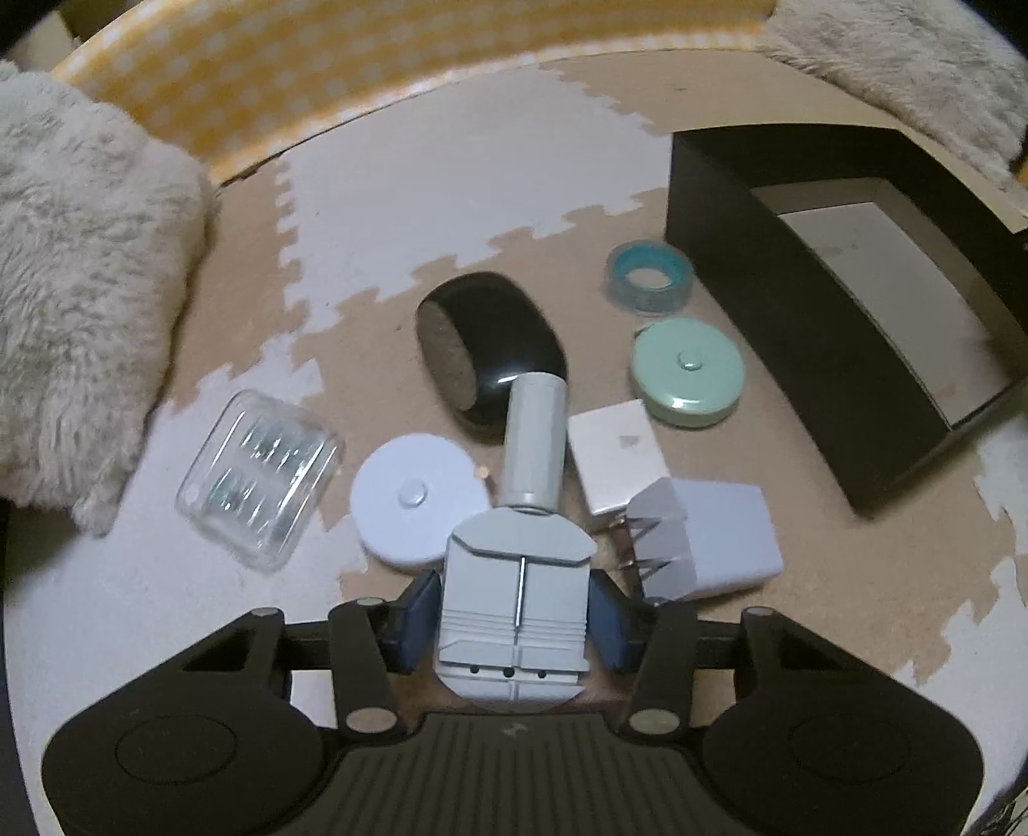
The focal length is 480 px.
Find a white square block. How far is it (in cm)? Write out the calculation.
Location: (614, 463)
Opposite edges: (575, 470), (658, 444)
Size in the image = √((658 - 575)² + (470 - 444)²) = 87 px
True size ≈ 3.1 cm
Distance from the camera = focal length · true size / size in the image = 480 · 3.1 / 87 = 17.1 cm
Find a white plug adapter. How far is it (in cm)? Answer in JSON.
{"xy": [707, 541], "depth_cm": 12.9}
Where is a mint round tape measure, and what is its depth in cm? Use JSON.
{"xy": [688, 373], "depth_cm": 18.3}
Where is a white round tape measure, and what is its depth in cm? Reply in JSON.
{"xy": [418, 502], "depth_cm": 17.2}
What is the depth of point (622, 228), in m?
0.242
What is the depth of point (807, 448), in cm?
17.5
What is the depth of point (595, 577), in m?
0.138
